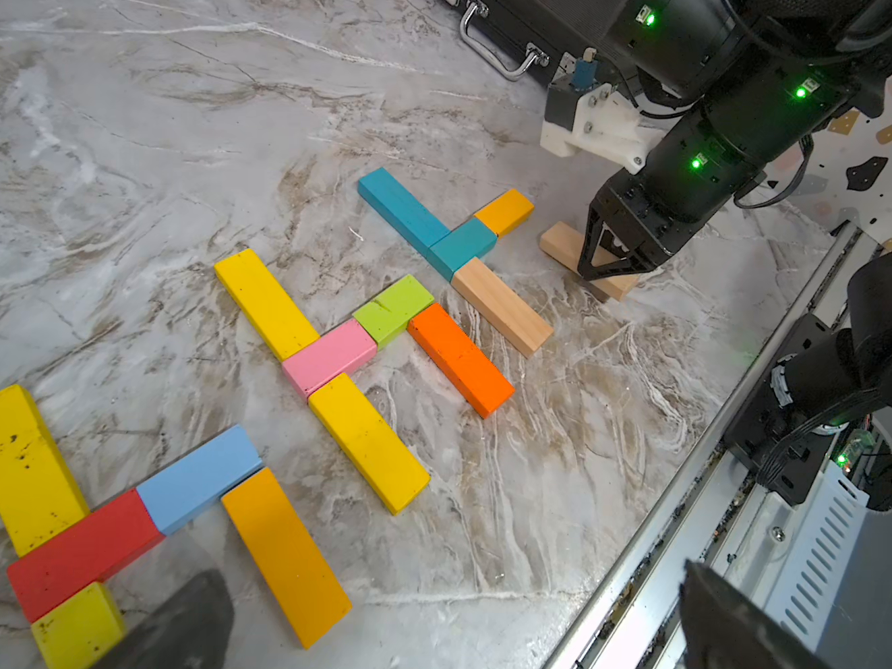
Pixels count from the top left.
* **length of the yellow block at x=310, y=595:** 8.8 cm.
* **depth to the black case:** 53.9 cm.
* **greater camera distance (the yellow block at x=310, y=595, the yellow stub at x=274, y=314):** The yellow stub.
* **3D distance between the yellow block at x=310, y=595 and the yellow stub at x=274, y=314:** 16.9 cm.
